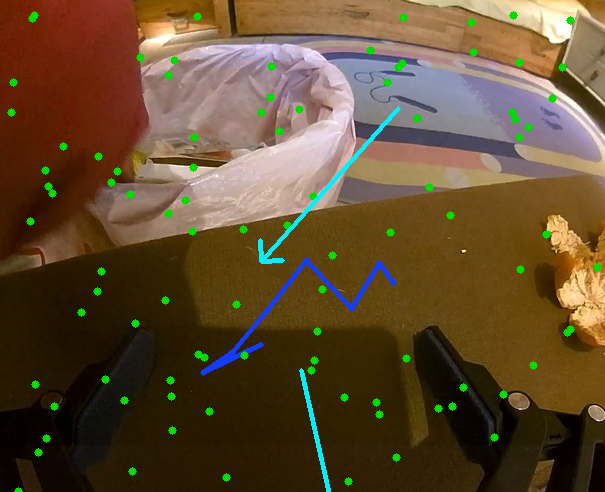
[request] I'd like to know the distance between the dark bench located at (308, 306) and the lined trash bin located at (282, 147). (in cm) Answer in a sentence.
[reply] The distance of the dark bench located at (308, 306) from the lined trash bin located at (282, 147) is about 12.4cm.
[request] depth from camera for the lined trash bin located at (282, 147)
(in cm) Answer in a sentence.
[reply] The depth of the lined trash bin located at (282, 147) is 20.8cm.
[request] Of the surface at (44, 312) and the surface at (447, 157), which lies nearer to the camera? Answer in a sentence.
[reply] Between the surface at (44, 312) and the surface at (447, 157), the one that comes first in depth is the surface at (44, 312).
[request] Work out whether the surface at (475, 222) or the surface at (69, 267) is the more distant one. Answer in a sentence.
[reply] Checking the surface at (475, 222) against the surface at (69, 267), the farther from the camera turns out to be the surface at (475, 222).
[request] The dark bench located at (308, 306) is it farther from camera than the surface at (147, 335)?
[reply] yep
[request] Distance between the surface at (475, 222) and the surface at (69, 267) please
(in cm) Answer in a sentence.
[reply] A straight line from the surface at (475, 222) to the surface at (69, 267) would be 20.1cm long.
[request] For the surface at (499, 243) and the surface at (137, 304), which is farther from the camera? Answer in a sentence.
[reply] Given the surface at (499, 243) and the surface at (137, 304), the farther one from the lens is the surface at (499, 243).
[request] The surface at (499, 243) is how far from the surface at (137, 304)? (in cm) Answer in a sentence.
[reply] The surface at (137, 304) and the surface at (499, 243) sit about 16.8cm from each other.
